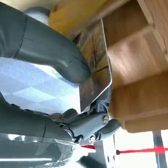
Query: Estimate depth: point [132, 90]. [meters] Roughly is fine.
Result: 0.22m
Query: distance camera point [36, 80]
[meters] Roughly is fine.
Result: 2.05m
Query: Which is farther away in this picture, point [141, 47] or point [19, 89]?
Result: Point [19, 89]
